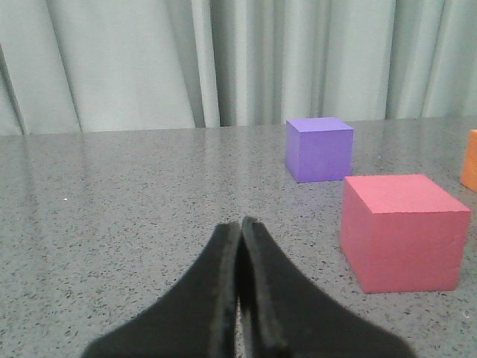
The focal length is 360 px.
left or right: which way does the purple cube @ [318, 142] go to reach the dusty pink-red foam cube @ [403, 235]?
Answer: right
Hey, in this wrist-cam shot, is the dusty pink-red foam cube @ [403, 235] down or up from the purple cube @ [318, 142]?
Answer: down
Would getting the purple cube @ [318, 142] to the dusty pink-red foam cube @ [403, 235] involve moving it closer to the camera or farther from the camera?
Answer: closer
